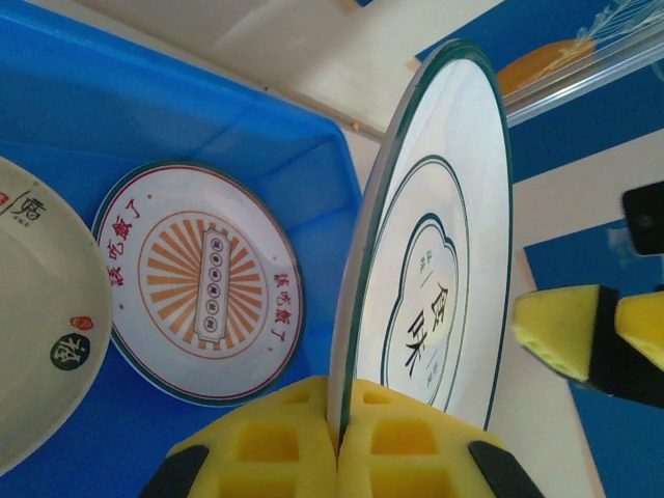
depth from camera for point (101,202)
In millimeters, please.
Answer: ~257 mm
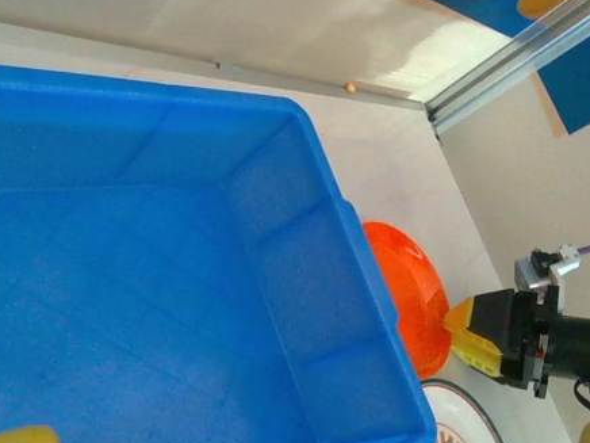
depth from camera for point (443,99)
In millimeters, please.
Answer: ~768 mm
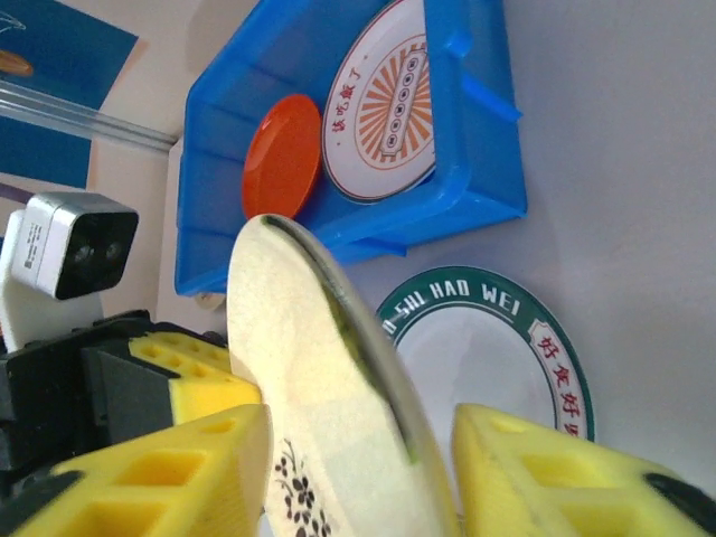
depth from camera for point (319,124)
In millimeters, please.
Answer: ~430 mm
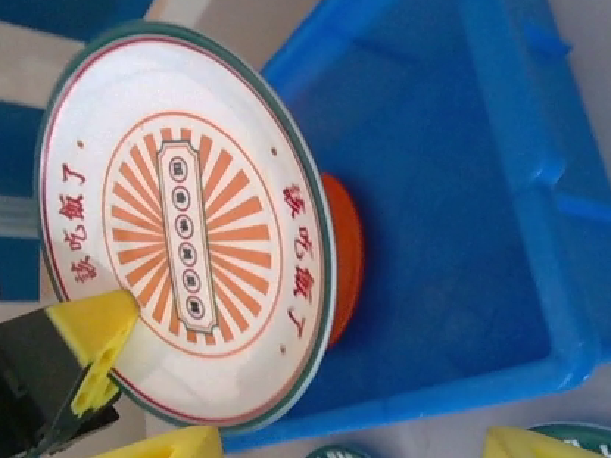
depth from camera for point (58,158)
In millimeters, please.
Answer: ~290 mm
